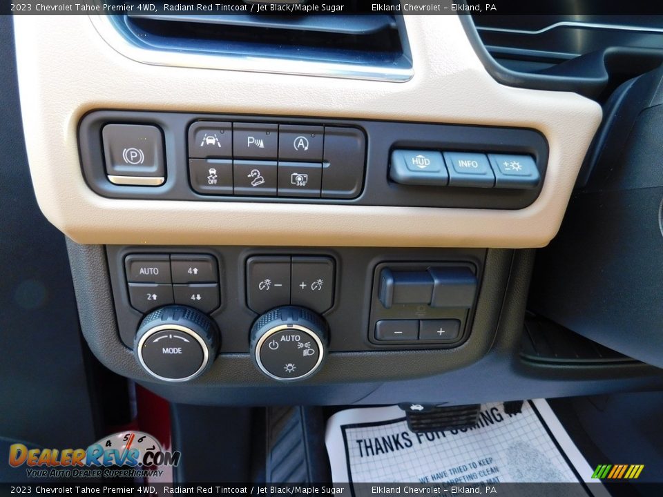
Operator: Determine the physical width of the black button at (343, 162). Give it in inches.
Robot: 0.7 inches
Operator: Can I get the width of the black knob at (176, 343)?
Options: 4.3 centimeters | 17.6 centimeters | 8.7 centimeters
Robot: 4.3 centimeters
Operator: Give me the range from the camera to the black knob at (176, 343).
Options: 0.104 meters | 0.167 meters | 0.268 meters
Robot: 0.268 meters
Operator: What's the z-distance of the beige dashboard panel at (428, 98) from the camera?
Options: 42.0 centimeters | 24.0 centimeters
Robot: 24.0 centimeters
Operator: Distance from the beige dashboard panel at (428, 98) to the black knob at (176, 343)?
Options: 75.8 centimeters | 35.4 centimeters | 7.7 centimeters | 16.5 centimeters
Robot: 16.5 centimeters
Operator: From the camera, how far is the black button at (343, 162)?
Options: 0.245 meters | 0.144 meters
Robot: 0.245 meters
